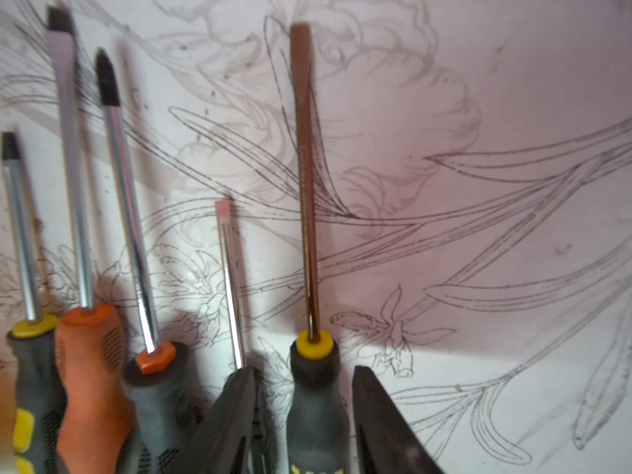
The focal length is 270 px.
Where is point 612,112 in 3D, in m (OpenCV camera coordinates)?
(0.085, -0.033, 0.080)

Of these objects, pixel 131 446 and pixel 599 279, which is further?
pixel 131 446

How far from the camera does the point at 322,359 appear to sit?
0.10m

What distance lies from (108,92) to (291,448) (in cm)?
13.0

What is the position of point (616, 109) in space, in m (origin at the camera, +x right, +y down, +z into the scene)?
(0.086, -0.034, 0.080)

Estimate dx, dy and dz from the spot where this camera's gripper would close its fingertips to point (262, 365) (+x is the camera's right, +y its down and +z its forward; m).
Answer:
(-0.020, 0.004, 0.022)

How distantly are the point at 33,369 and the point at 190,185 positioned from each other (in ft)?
0.34

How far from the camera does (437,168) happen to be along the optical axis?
0.09m

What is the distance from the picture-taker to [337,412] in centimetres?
10.2

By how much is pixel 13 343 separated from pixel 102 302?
0.110 feet

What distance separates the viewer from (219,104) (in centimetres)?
8.6

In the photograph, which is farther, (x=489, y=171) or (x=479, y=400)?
(x=479, y=400)

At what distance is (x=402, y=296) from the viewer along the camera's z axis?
10.3 centimetres

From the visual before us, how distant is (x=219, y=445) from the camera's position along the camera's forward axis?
0.06 meters

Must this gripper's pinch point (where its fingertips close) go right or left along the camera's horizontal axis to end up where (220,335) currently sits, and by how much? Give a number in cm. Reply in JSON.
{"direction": "left", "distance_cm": 3.7}

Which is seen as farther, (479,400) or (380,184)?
(479,400)

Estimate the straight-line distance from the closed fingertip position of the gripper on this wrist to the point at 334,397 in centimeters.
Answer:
1.4

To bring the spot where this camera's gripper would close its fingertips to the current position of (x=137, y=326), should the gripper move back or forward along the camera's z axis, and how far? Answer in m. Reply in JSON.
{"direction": "forward", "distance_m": 0.021}

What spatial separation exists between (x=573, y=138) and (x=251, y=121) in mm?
99

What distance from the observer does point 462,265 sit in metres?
0.10

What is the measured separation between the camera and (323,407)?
9.8 cm

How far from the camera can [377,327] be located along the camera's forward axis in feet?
0.35

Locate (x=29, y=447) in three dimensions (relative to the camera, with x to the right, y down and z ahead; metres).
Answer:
(-0.126, 0.086, 0.111)

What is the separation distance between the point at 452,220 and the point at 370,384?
0.187ft

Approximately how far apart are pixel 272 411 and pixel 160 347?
0.191 ft
